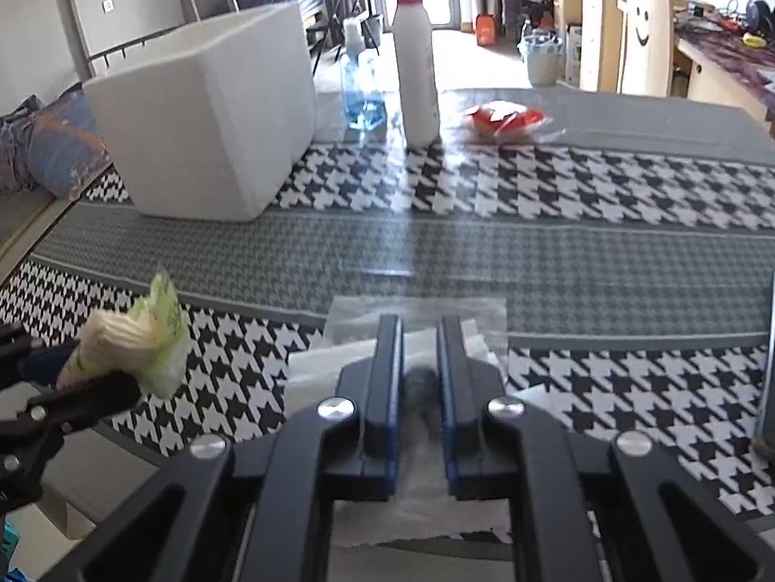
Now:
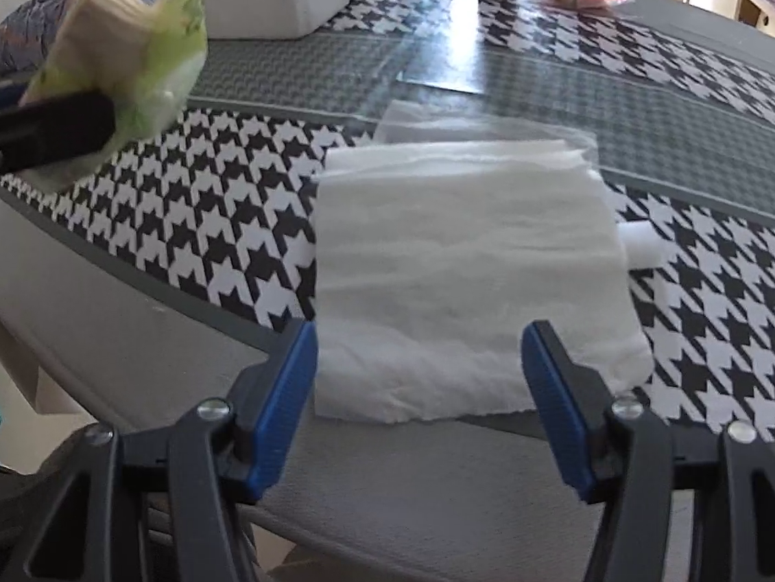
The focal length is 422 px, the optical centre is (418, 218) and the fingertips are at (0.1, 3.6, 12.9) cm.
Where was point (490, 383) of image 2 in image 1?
[413, 521]
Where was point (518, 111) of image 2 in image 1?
[439, 290]
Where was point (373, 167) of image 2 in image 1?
[325, 372]
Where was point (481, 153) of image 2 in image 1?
[406, 349]
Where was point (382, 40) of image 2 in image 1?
[322, 218]
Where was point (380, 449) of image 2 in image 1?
[348, 570]
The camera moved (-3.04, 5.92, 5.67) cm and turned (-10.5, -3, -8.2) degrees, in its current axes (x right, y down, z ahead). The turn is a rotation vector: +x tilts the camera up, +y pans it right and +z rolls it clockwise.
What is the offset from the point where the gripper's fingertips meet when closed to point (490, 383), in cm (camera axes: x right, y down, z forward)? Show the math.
Match in image 1: (413, 521)
Lens distortion: too large to triangulate
Estimated depth ≈ 12.5 cm
Right of the camera ≈ 2.3 cm
Down from the camera ≈ 5.2 cm
From the fingertips = (right, down, depth) − fingertips = (2.3, 5.2, 12.5) − (0.1, 3.6, 12.9) = (2.2, 1.6, -0.4) cm
If I closed now, would that point be between the fingertips? maybe
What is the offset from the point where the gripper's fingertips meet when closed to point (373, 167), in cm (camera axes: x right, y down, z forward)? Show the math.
Match in image 1: (325, 372)
Lens distortion: too large to triangulate
Estimated depth ≈ 17.1 cm
Right of the camera = (x − centre x) × depth / focal length = (373 − 418) × 17.1 / 422 = -1.8 cm
Down from the camera = (y − centre y) × depth / focal length = (167 − 218) × 17.1 / 422 = -2.1 cm
From the fingertips = (right, down, depth) − fingertips = (-1.8, -2.1, 17.1) − (0.1, 3.6, 12.9) = (-1.9, -5.7, 4.2) cm
If I closed now, would that point be between the fingertips? no
